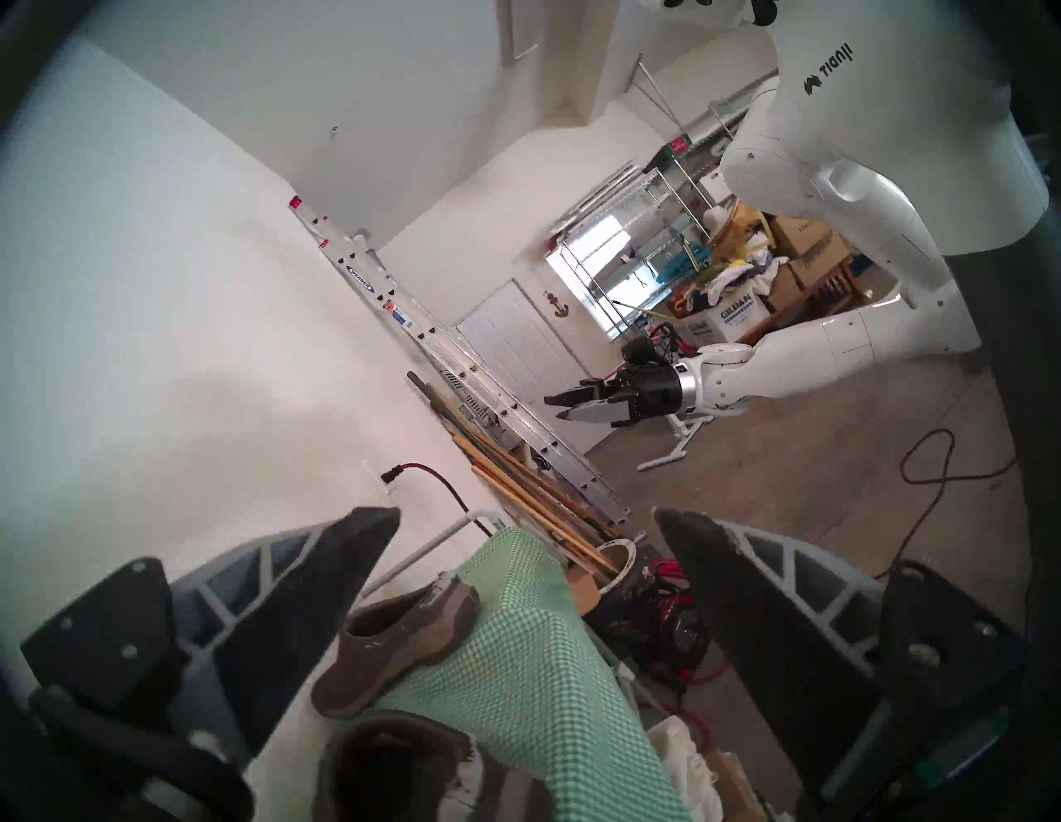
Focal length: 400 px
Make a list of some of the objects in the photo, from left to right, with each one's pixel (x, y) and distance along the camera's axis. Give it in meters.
aluminum ladder: [352, 258]; 2.111 m
brown shoe: [379, 643]; 0.371 m
wooden pole: [497, 480]; 1.834 m
white door: [513, 340]; 4.299 m
green checkered cloth: [529, 681]; 0.300 m
wooden pole: [529, 483]; 2.018 m
metal shelving rack: [649, 209]; 3.806 m
red cable: [667, 568]; 1.405 m
cardboard box: [739, 310]; 2.771 m
cardboard box: [786, 289]; 2.735 m
cardboard box: [794, 237]; 2.616 m
cardboard box: [808, 269]; 2.678 m

